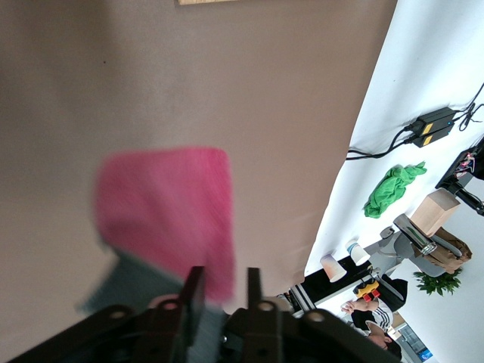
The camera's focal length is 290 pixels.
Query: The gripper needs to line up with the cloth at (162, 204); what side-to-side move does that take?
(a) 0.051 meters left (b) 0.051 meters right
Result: a
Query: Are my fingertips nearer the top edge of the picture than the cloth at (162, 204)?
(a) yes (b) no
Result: b
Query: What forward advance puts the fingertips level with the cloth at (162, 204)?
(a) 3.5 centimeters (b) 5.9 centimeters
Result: b
